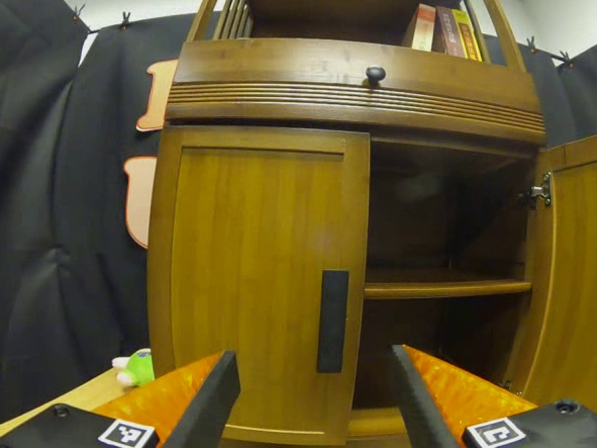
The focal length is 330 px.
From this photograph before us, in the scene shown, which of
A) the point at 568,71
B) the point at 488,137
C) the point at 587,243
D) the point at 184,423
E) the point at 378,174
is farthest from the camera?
the point at 568,71

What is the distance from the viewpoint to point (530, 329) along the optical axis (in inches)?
14.06

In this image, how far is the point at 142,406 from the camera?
0.09 meters

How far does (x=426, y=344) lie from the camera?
0.72m

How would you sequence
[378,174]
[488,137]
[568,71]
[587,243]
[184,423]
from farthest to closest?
[568,71] > [378,174] > [488,137] > [587,243] > [184,423]

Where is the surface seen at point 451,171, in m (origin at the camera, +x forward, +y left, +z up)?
(0.575, -0.299, 0.114)

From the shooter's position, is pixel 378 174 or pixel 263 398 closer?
pixel 263 398

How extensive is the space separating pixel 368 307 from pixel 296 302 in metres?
0.40

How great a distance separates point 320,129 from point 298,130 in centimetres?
2.8

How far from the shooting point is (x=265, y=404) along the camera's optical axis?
1.262ft

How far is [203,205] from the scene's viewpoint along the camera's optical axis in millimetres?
382

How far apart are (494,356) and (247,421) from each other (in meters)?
0.42

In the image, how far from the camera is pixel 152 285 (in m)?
0.38

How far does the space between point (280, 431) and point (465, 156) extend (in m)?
0.54

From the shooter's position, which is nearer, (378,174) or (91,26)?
(378,174)

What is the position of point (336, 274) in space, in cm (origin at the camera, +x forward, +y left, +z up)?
(36.3, -4.4, -6.6)

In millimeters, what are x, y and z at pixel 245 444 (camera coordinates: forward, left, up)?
(426, 94, -429)

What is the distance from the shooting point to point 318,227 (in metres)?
0.38

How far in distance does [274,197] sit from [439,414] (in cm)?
32.6

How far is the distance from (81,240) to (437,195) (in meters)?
1.06

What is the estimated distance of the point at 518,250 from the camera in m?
0.42

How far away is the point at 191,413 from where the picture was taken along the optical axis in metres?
0.09

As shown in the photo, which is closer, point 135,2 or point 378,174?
point 378,174
